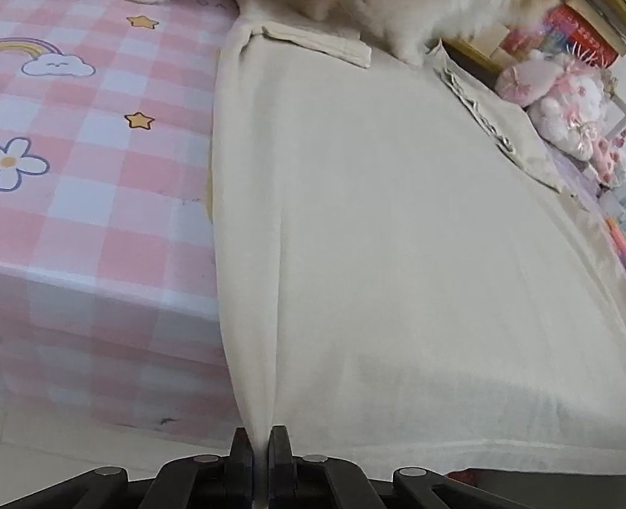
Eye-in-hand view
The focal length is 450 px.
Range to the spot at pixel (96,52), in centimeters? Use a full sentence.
The spot at pixel (96,52) has a depth from the camera of 25.0 centimeters.

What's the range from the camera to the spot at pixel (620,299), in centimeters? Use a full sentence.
The range from the camera to the spot at pixel (620,299) is 43.9 centimeters.

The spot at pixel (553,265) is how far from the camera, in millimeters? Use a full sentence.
From the lens, the spot at pixel (553,265) is about 372 millimeters away.

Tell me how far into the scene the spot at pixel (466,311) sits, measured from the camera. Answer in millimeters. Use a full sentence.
In camera coordinates, the spot at pixel (466,311) has a depth of 254 millimeters.

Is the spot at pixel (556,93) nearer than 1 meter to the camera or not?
Yes

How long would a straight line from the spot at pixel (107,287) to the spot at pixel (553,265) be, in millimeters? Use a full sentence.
The distance separating the spot at pixel (107,287) and the spot at pixel (553,265) is roughly 367 millimeters.

